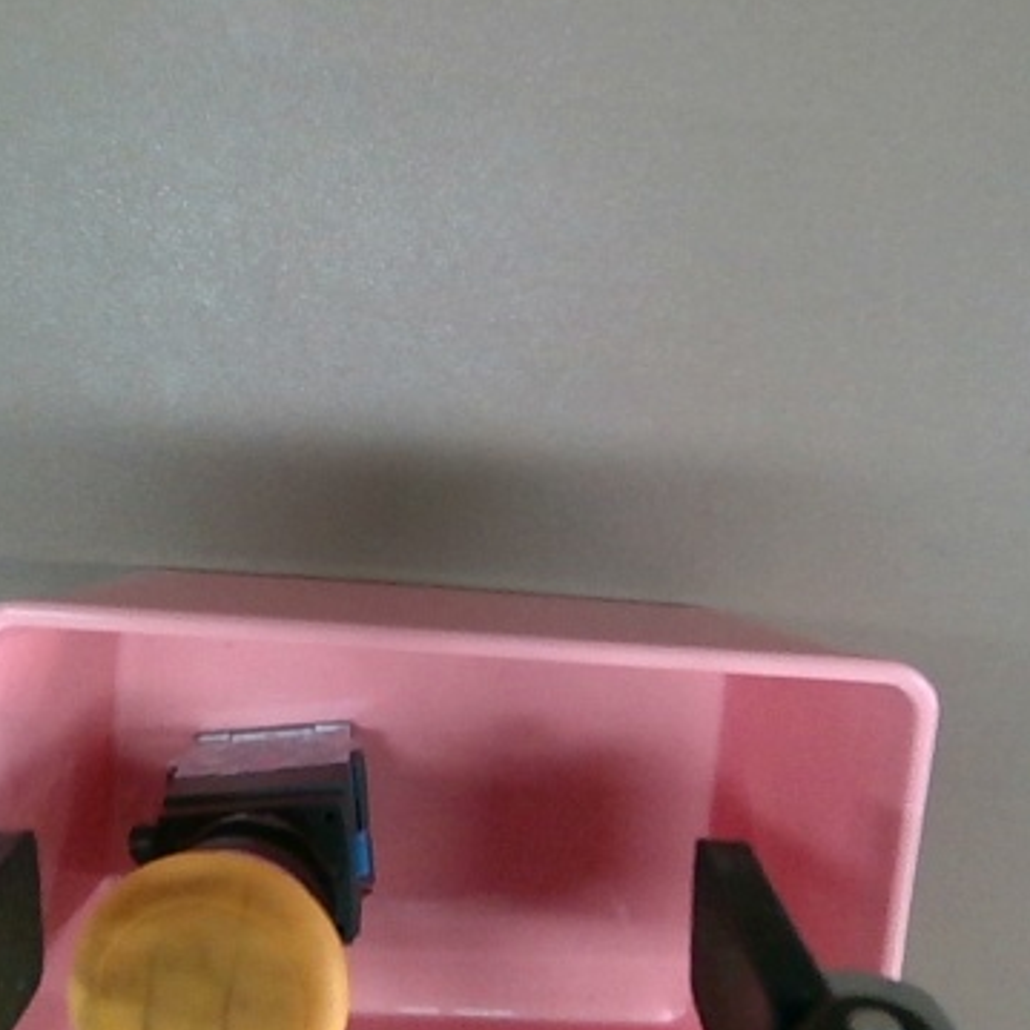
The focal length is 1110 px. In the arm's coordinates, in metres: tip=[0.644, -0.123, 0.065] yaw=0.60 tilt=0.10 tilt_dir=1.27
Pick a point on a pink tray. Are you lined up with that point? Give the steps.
Pink tray: at (443, 632)
Where the gripper would land: (370, 764)
Offset right in the picture ≈ 0.010 m
Offset up in the picture ≈ 0.034 m
Picture right, in the arm's axes = (cos(yaw), sin(yaw)) = (cos(0.60), sin(0.60)) = (0.825, 0.565)
Picture up, in the arm's axes = (-sin(yaw), cos(yaw)) = (-0.565, 0.825)
Move = offset right * picture right + offset up * picture up = 0.010 * (0.825, 0.565) + 0.034 * (-0.565, 0.825) = (-0.011, 0.034) m
Target = tip + move = (0.644, -0.123) + (-0.011, 0.034) = (0.633, -0.089) m
Distance to move = sqrt((-0.011)^2 + 0.034^2) = 0.036 m
Lined up (within 0.02 m)? 0.036 >= 0.02, so no
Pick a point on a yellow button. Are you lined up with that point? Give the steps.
Yellow button: at (213, 994)
Where the gripper would land: (370, 764)
Offset right in the picture ≈ -0.022 m
Offset up in the picture ≈ -0.011 m
Picture right, in the arm's axes = (cos(yaw), sin(yaw)) = (cos(0.60), sin(0.60)) = (0.825, 0.565)
Picture up, in the arm's axes = (-sin(yaw), cos(yaw)) = (-0.565, 0.825)
Move = offset right * picture right + offset up * picture up = -0.022 * (0.825, 0.565) + (-0.011) * (-0.565, 0.825) = (-0.012, -0.022) m
Target = tip + move = (0.644, -0.123) + (-0.012, -0.022) = (0.632, -0.145) m
Distance to move = sqrt((-0.012)^2 + (-0.022)^2) = 0.025 m
Lined up (within 0.02 m)? 0.025 >= 0.02, so no
